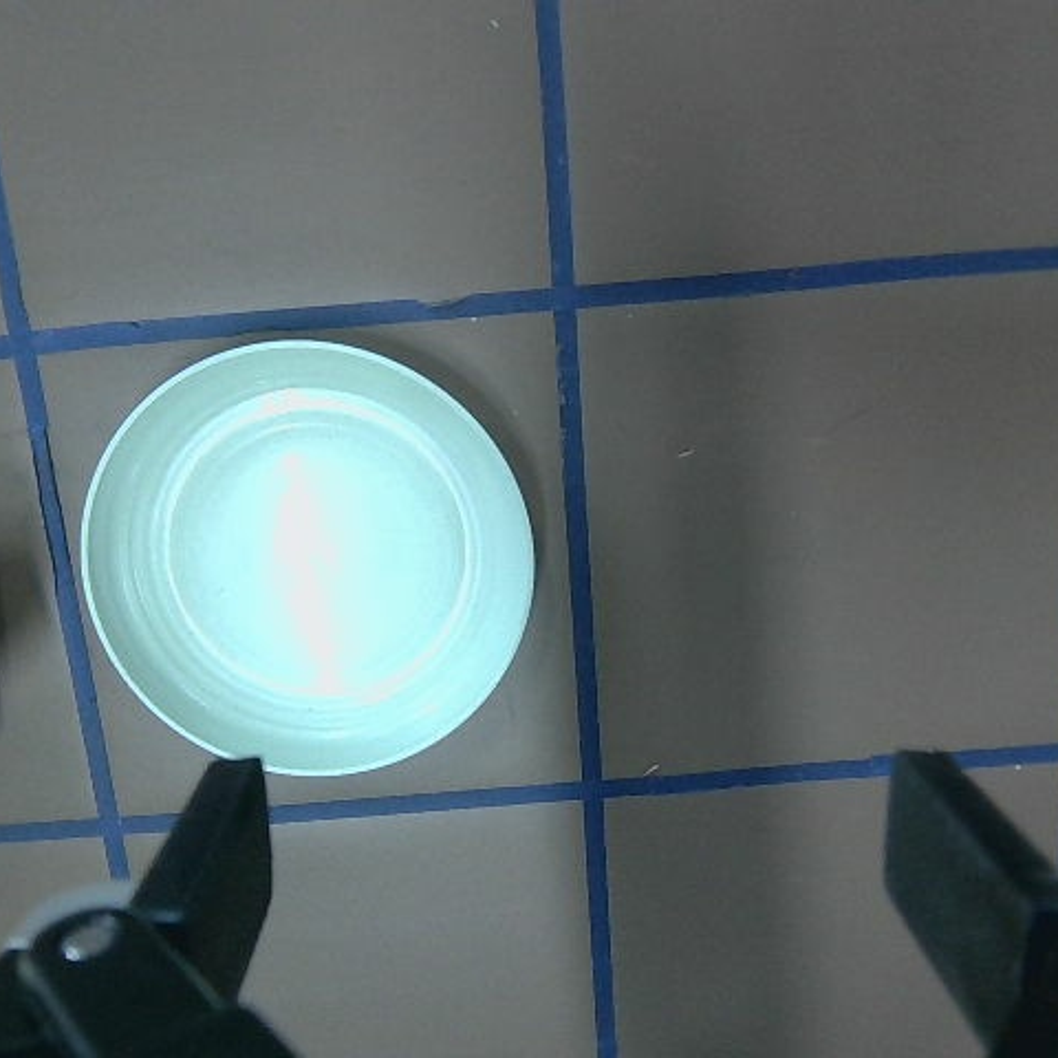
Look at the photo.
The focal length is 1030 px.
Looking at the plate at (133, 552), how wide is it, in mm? ~197 mm
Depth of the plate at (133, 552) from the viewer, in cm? ~46.0 cm
